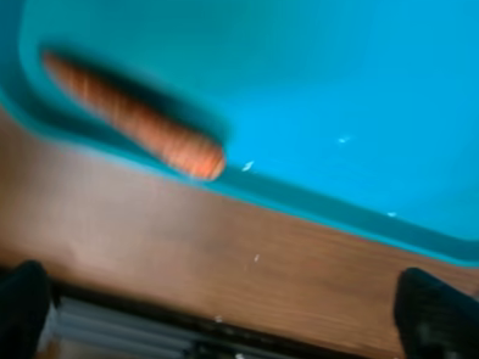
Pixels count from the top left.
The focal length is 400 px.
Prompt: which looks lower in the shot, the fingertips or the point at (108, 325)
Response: the point at (108, 325)

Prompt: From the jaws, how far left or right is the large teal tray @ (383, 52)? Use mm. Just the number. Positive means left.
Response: -93

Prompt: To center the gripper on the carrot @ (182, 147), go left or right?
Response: left

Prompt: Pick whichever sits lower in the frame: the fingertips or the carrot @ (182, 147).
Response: the fingertips

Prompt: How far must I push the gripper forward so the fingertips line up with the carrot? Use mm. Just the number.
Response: 135

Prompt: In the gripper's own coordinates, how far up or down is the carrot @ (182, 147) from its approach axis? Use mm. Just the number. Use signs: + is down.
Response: 31

